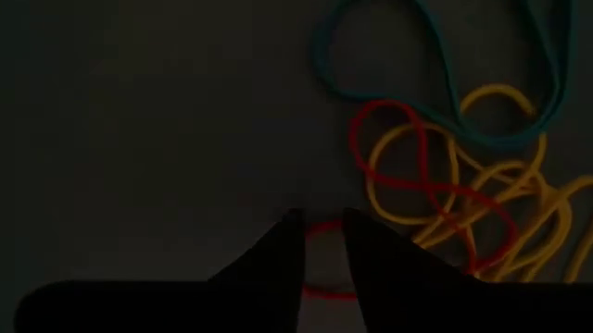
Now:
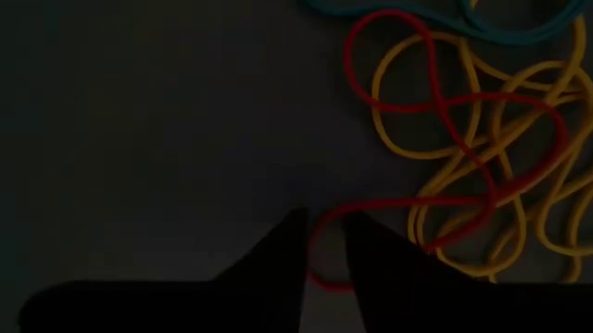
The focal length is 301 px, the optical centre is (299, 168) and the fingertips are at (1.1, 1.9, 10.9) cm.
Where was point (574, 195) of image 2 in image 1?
[521, 270]
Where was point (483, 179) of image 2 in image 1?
[459, 245]
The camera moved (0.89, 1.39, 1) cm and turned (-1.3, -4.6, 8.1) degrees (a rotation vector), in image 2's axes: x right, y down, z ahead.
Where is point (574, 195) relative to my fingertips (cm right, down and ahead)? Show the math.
In image 1: (521, 270)
Lens distortion: small
Without the rotation = (521, 270) rotated by (1.3, 4.6, -8.1) degrees = (572, 233)
Disparity in y = 233 − 195 = 38 px
Pixels from centre = 233 − 168 = 65 px
Depth = (focal length × move down − pixels from centre × move ahead) / disparity = (301 × 1.39 − 65 × 1) / 38 = (418.39 − 65) / 38 = 353.39 / 38 = 9.3 cm
Right of the camera = (x − centre x) × depth / focal length = (574 − 299) × 9.3 / 301 = 8.5 cm
Down from the camera = (y − centre y) × depth / focal length = (195 − 168) × 9.3 / 301 = 0.8 cm
Offset = (right, down, depth) − fingertips = (8.5, 0.8, 9.3) − (1.1, 1.9, 10.9) = (7.4, -1.1, -1.6) cm
Would closing now pinch that exact spot? no
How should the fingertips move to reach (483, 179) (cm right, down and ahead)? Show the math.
In image 1: (459, 245)
Lens distortion: small
Without the rotation = (459, 245) rotated by (1.3, 4.6, -8.1) degrees = (500, 215)
Disparity in y = 215 − 179 = 36 px
Pixels from centre = 215 − 168 = 47 px
Depth = (focal length × move down − pixels from centre × move ahead) / disparity = (301 × 1.39 − 47 × 1) / 36 = (418.39 − 47) / 36 = 371.39 / 36 = 10.3 cm
Right of the camera = (x − centre x) × depth / focal length = (483 − 299) × 10.3 / 301 = 6.3 cm
Down from the camera = (y − centre y) × depth / focal length = (179 − 168) × 10.3 / 301 = 0.4 cm
Offset = (right, down, depth) − fingertips = (6.3, 0.4, 10.3) − (1.1, 1.9, 10.9) = (5.2, -1.5, -0.6) cm
Would closing now pinch that exact spot? no
